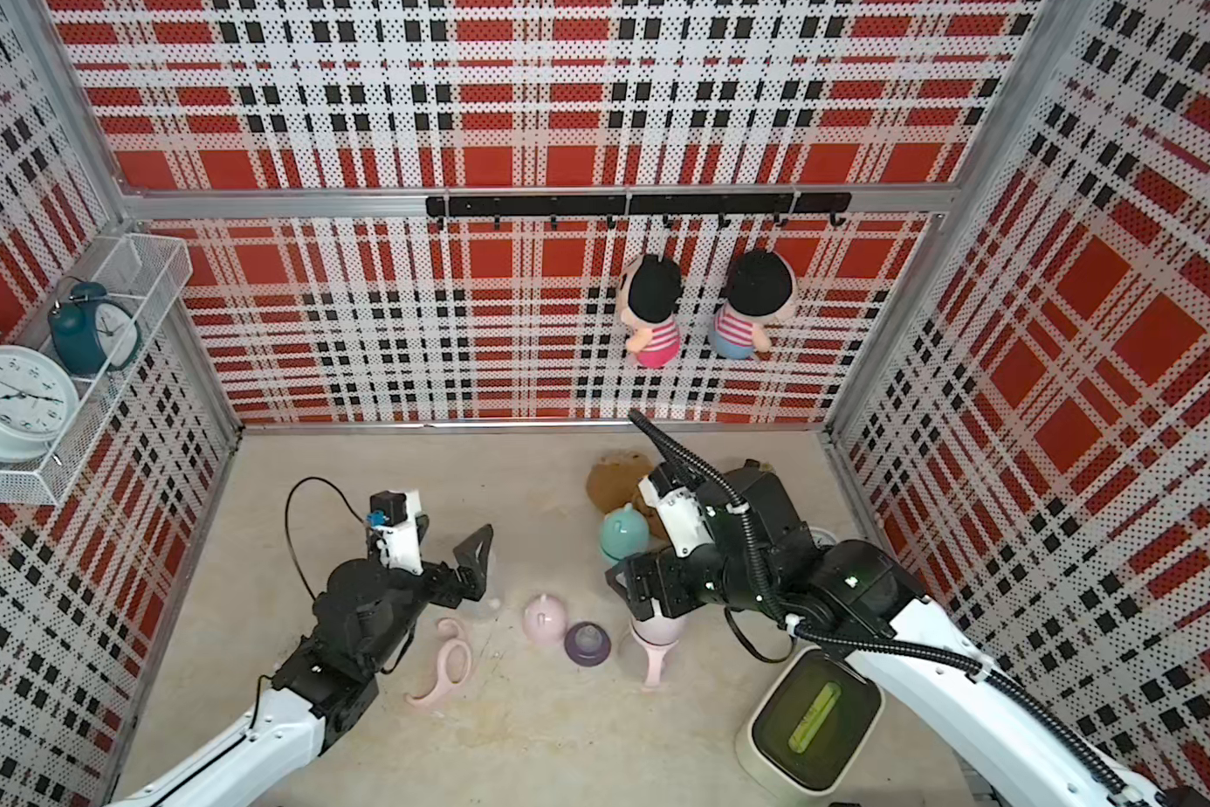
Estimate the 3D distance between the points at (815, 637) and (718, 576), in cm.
13.3
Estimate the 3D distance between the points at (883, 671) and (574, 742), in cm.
48.6
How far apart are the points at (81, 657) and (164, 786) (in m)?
0.491
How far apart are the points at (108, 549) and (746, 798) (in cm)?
93.0
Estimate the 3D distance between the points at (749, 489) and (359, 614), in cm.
35.6
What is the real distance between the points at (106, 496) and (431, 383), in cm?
57.4
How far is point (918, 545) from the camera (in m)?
1.047
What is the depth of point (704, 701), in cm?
91.1
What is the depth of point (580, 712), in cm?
89.4
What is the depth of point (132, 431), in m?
0.969
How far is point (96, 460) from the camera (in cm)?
88.2
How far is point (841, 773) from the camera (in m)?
0.769
